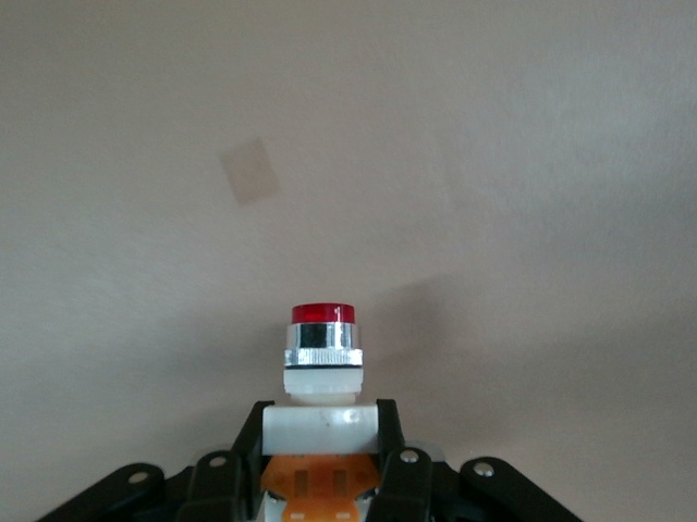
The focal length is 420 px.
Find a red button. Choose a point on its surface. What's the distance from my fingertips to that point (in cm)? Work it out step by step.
Where the fingertips would meet: pixel (325, 425), depth: about 16.4 cm
Red button: pixel (316, 312), depth: about 15.0 cm
Ahead = object depth - fingertip depth = 15.0 - 16.4 = -1.4 cm
Right of the fingertips: about -0.2 cm
Down from the fingertips: about -4.6 cm
Straight-line distance = sqrt(ahead^2 + right^2 + down^2) = sqrt((-1.4)^2 + (-0.2)^2 + (-4.6)^2) = 4.8 cm
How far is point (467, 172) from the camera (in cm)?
19.8
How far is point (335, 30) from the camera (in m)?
0.202
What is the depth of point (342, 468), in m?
0.131
